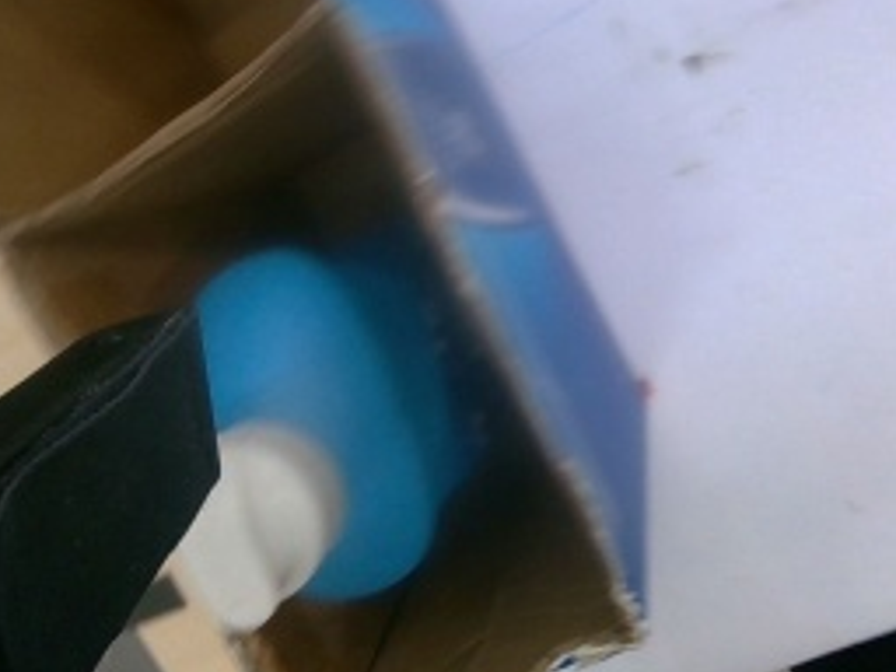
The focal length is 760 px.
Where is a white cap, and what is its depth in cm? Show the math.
Location: (264, 533)
Edge pixels: (228, 627), (297, 433)
Span in the image = sqrt((297 - 228)^2 + (627 - 433)^2) = 206 px
Real span: about 3.6 cm
Distance from the camera = focal length * real span / span in the image = 760 * 3.6 / 206 = 13.3 cm
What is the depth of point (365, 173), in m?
0.32
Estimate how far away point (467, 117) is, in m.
0.23
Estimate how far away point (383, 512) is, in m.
0.16
